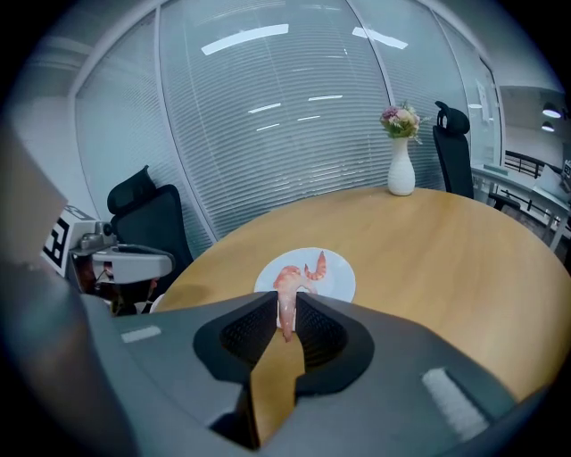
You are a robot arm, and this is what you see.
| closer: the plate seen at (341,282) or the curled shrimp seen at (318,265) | the plate |
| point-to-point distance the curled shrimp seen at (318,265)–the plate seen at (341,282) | 2.0 in |
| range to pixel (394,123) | 10.7 in |
